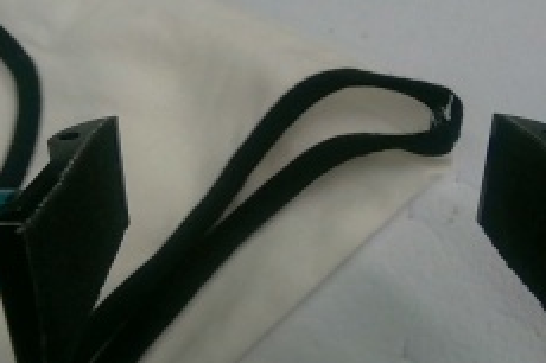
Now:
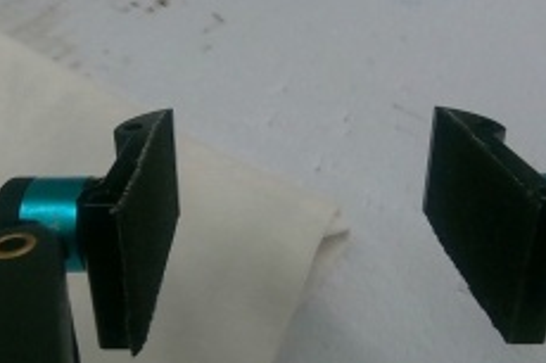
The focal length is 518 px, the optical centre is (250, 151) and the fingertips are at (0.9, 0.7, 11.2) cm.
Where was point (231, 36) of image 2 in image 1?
[169, 33]
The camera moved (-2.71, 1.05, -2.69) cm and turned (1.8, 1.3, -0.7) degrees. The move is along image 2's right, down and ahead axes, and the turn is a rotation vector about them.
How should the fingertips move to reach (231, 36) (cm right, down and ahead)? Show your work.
In image 1: (169, 33)
Lens distortion: small
With the camera's turn undone = (169, 33) rotated by (-1.8, -1.3, 0.7) degrees = (159, 49)
Parallax in x = 159 − 231 = -72 px
Pixels from centre = 159 − 250 = -91 px
Depth = (focal length × move right − pixels from centre × move ahead) / parallax = (518 × (-2.71) − (-91) × (-2.69)) / (-72) = (-1403.78 − 244.79) / (-72) = -1648.57 / (-72) = 22.9 cm
Right of the camera = (x − centre x) × depth / focal length = (231 − 250) × 22.9 / 518 = -0.8 cm
Down from the camera = (y − centre y) × depth / focal length = (36 − 151) × 22.9 / 518 = -5.1 cm
Offset = (right, down, depth) − fingertips = (-0.8, -5.1, 22.9) − (0.9, 0.7, 11.2) = (-1.7, -5.8, 11.7) cm
Would closing now pinch that exact spot? no
